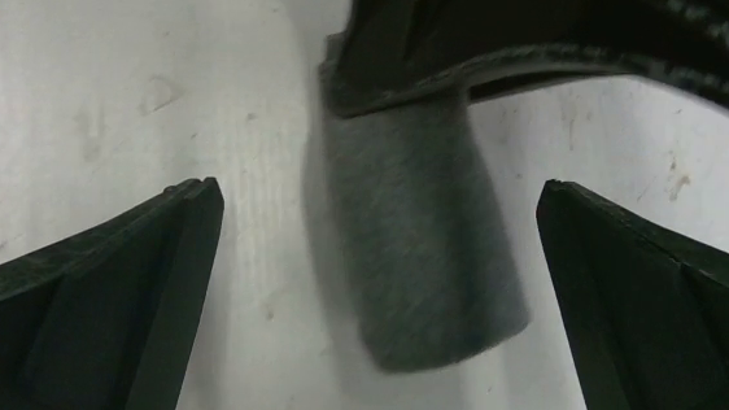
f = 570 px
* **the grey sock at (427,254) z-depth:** 14.9 centimeters.
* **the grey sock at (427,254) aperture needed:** 4.8 centimeters.
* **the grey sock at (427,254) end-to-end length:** 6.9 centimeters.
